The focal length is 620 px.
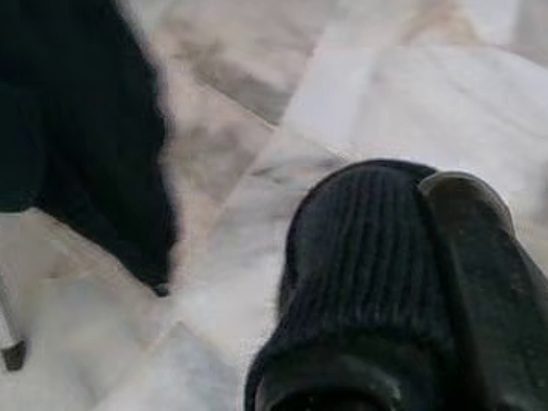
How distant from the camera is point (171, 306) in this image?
828 mm

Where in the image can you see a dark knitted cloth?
(357, 243)

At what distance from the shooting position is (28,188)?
461 mm

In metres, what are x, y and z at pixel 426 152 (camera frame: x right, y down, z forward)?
(0.223, -0.078, 0.881)

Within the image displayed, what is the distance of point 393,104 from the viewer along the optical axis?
93.9cm

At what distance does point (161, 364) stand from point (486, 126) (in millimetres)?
557

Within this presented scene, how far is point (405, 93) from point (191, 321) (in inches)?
18.40

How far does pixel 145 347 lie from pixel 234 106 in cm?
40.4

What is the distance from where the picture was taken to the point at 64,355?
0.822 meters

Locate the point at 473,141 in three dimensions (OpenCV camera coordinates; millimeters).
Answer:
(292, -94, 876)

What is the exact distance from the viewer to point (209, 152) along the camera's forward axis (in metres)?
0.957

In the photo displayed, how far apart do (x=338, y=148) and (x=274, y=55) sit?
0.782 feet

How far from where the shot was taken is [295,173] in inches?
35.61

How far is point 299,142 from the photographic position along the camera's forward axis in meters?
0.934

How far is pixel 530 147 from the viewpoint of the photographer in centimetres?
85.2
